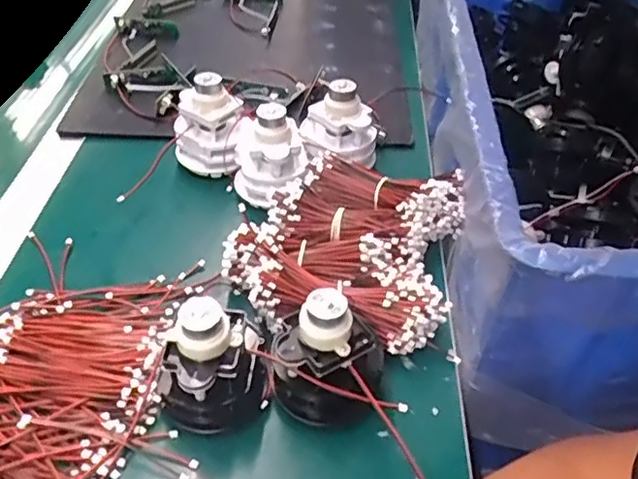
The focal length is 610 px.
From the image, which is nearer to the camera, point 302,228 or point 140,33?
point 302,228

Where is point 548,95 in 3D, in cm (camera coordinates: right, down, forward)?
(23.8, -14.9, 63.5)

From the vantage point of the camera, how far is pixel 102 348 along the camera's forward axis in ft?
1.339

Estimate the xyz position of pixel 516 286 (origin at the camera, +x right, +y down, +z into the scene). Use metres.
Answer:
(0.111, 0.027, 0.346)

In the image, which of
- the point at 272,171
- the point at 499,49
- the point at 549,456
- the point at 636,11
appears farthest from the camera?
the point at 499,49

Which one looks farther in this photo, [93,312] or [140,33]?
[140,33]

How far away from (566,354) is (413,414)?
103 mm

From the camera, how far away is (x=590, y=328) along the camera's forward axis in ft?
1.191

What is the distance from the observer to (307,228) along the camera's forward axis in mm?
480

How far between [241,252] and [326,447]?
15.1cm

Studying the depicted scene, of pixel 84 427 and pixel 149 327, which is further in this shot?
pixel 149 327

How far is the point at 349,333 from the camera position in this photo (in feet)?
1.186

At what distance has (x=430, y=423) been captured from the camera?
1.301 ft

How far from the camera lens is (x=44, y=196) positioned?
538 millimetres

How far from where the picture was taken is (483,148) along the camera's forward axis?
0.403 m

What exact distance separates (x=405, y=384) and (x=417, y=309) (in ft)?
0.170

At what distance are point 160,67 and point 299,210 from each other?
0.282m

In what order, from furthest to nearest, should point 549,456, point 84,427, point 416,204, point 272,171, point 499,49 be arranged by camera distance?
point 499,49 > point 272,171 > point 416,204 > point 84,427 > point 549,456

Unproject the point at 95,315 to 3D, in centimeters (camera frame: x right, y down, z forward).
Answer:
(-15.8, 5.4, 43.3)

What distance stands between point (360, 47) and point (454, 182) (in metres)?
0.361

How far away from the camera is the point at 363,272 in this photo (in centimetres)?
44.2

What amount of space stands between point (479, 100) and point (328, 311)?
7.98 inches

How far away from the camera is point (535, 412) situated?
0.422m
